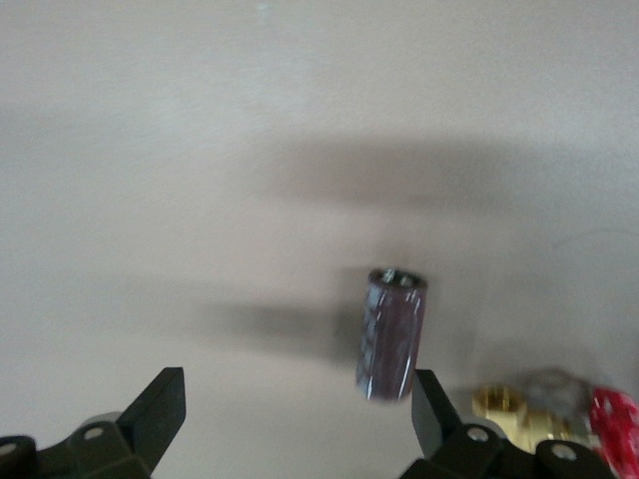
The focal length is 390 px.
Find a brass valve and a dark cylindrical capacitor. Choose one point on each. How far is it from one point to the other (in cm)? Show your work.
Brass valve: at (502, 404), depth ~ 20.3 cm
Dark cylindrical capacitor: at (395, 298), depth ~ 18.5 cm
Offset across the image ~ 8.4 cm
Depth offset = 20.3 - 18.5 = 1.8 cm
Distance = sqrt(offset across the image**2 + depth offset**2) = sqrt(8.4**2 + 1.8**2) = 8.6 cm
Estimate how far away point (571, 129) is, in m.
0.182
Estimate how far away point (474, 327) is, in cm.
20.9
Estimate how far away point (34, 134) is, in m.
0.201
